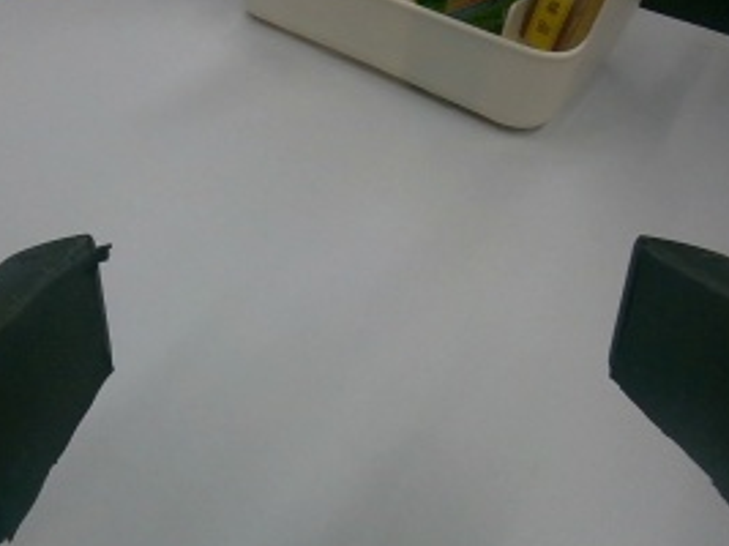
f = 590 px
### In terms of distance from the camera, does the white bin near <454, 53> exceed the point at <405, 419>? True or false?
True.

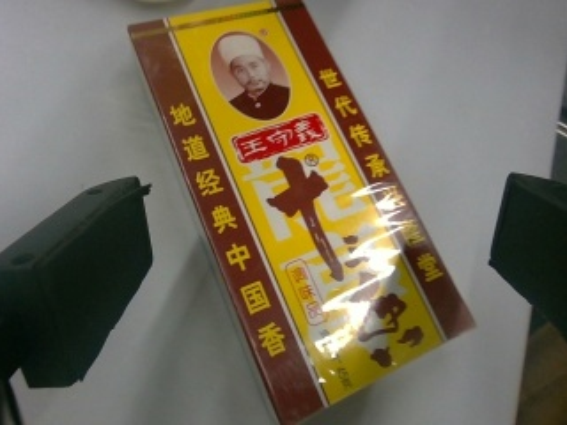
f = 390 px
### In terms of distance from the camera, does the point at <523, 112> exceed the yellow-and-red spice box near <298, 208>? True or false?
True.

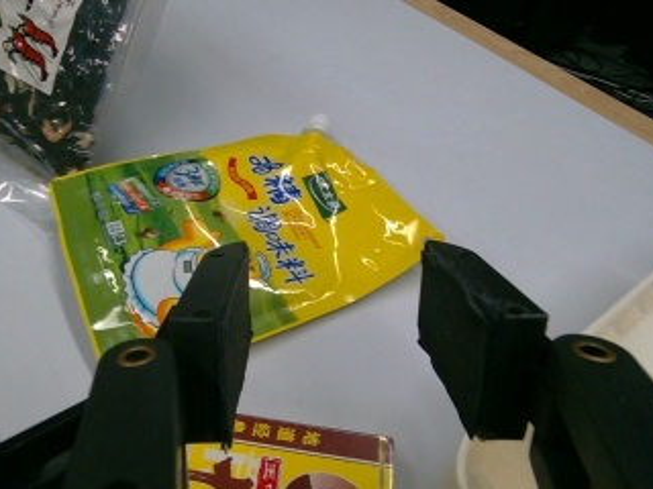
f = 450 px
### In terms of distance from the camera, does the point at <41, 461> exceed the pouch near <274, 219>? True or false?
False.

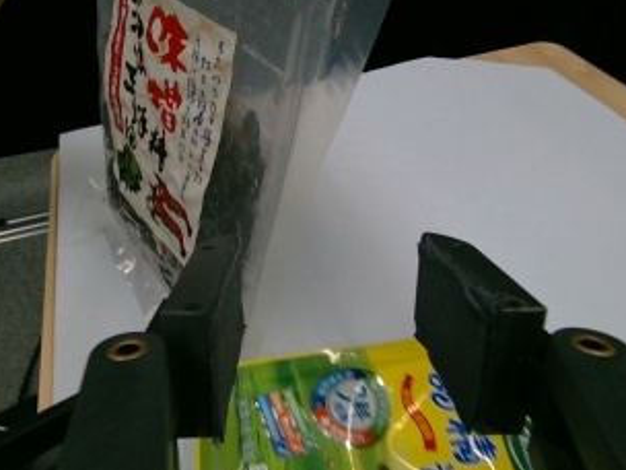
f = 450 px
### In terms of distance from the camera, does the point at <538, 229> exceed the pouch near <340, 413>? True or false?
True.

